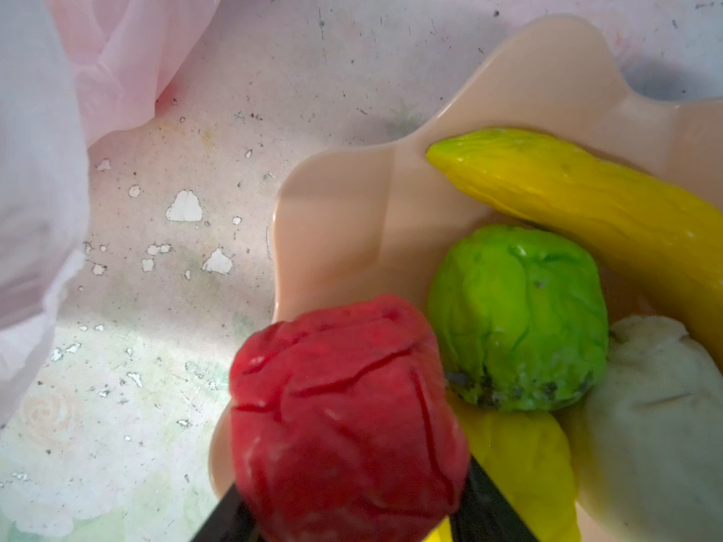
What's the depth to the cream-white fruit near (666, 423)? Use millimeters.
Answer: Approx. 100 millimeters
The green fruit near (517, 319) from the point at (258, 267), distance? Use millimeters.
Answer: Approx. 135 millimeters
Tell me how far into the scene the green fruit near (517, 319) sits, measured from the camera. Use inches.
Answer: Approx. 3.7 inches
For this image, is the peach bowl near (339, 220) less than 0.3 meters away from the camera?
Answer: Yep
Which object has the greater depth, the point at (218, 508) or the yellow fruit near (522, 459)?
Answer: The yellow fruit near (522, 459)
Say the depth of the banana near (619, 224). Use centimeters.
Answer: Approx. 10.9 centimeters
